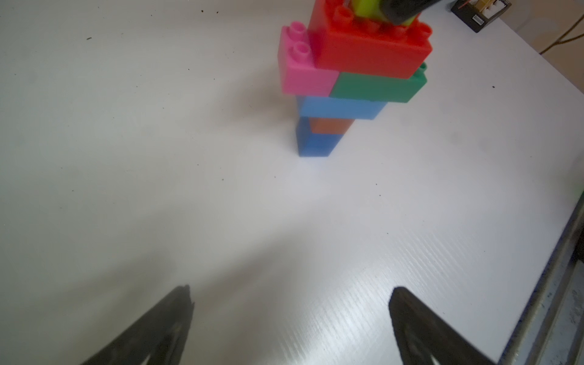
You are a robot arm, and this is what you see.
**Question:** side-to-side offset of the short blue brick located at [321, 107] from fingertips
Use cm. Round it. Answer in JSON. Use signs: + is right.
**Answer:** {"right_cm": 2}

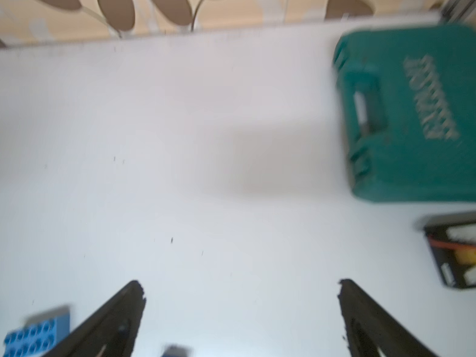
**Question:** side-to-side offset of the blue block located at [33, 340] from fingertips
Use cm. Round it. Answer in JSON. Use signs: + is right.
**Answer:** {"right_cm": -25}

